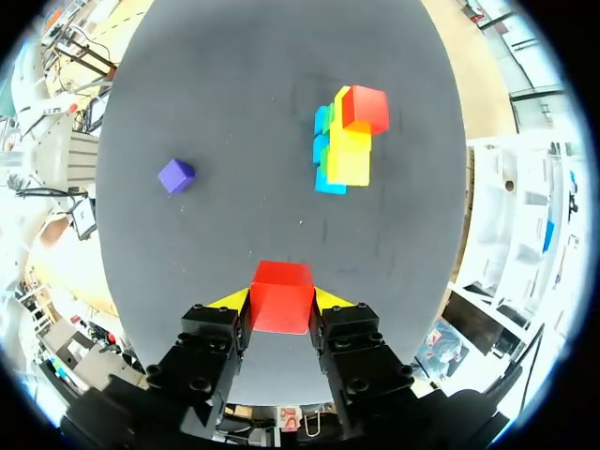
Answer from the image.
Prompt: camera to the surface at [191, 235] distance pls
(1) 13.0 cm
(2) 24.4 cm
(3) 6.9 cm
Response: 2

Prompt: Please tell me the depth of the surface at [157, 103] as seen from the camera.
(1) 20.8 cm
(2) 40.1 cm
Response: 1

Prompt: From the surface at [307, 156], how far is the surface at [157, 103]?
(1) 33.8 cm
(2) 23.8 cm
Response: 2

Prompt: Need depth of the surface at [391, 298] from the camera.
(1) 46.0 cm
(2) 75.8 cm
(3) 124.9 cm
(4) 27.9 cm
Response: 4

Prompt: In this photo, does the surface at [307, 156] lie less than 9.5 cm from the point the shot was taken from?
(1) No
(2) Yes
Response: 1

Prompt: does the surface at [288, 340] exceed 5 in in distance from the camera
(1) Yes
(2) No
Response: 1

